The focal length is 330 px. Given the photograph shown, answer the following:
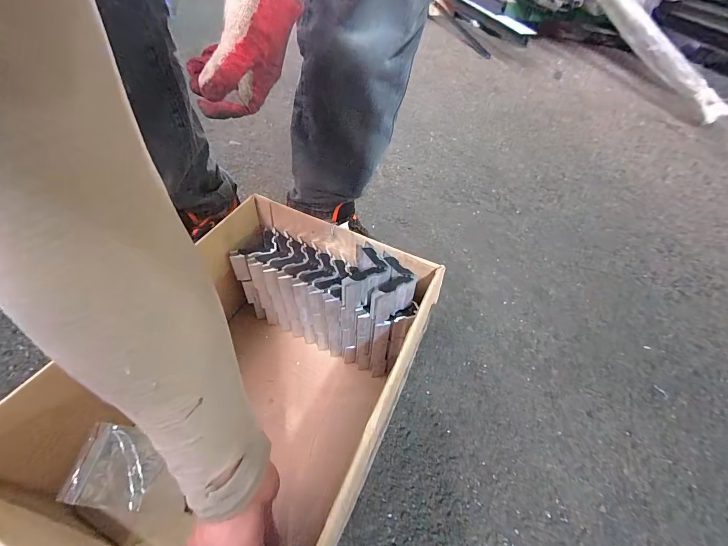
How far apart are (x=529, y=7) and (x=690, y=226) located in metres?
1.50

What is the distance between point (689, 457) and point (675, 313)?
29.4 cm

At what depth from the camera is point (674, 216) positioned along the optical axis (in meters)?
0.86

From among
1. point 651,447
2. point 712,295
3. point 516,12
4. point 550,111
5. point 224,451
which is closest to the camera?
point 224,451

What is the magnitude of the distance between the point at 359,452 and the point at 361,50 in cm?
42.3

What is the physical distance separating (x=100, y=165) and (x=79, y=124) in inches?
0.73

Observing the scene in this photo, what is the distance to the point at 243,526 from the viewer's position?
26.6 centimetres

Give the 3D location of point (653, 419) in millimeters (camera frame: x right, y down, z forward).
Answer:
(436, 220, 503)

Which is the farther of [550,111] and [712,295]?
[550,111]

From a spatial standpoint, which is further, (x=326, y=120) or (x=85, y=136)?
(x=326, y=120)

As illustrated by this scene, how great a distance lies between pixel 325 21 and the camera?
388 millimetres

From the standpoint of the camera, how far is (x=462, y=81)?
1424 millimetres

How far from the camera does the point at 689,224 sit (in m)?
0.84

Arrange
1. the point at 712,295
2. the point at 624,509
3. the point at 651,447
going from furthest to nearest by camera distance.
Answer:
the point at 712,295
the point at 651,447
the point at 624,509

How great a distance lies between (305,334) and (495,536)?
35.0 centimetres

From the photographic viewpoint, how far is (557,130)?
1.18 m

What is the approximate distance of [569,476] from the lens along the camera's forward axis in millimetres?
445

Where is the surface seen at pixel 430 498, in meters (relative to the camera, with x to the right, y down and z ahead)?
(0.083, 0.282, 0.419)

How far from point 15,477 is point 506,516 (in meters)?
0.52

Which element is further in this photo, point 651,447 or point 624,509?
point 651,447

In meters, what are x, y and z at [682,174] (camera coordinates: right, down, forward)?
(1.000, -0.308, 1.048)

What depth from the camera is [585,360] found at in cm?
56.9

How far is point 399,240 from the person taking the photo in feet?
2.42
